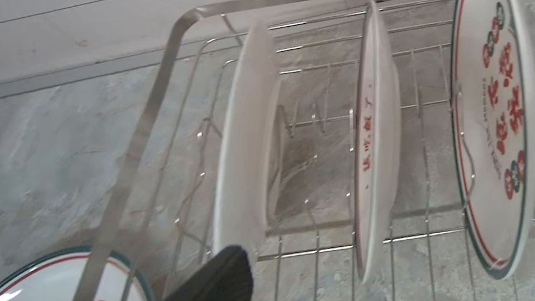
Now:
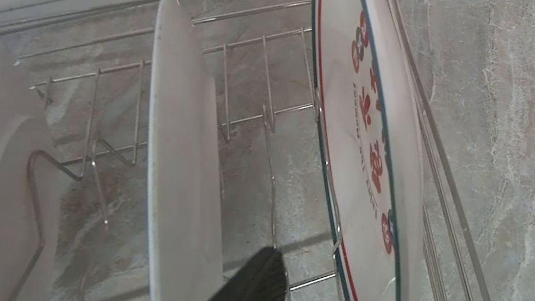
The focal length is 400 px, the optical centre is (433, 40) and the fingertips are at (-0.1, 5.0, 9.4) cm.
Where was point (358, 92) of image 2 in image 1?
[486, 83]
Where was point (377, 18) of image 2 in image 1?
[517, 12]
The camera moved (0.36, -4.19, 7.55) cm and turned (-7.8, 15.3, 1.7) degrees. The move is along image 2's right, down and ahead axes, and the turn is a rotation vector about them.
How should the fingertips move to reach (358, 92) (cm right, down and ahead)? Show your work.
Same point in image 1: (486, 83)
Lens distortion: small
Corrected for the turn = (486, 83) rotated by (7.8, -15.3, -1.7) degrees = (379, 28)
Disparity in y = 28 - 92 = -64 px
Pixels from centre = 28 - 40 = -12 px
Depth = (focal length × move down - pixels from centre × move ahead) / disparity = (400 × (-4.19) - (-12) × 7.55) / (-64) = (-1676 - (-90.6)) / (-64) = -1585.4 / (-64) = 24.8 cm
Right of the camera ≈ -4.7 cm
Down from the camera ≈ 3.0 cm
Offset = (right, down, depth) - fingertips = (-4.7, 3.0, 24.8) - (-0.1, 5.0, 9.4) = (-4.6, -2.0, 15.4) cm
Between the fingers? no
